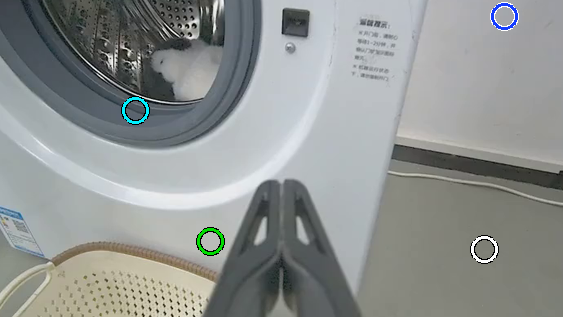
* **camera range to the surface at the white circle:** 76.4 cm
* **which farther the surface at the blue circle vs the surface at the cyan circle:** The surface at the blue circle
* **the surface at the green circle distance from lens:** 50.3 cm
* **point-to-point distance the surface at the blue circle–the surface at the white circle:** 43.7 cm
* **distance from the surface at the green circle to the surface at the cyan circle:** 19.7 cm
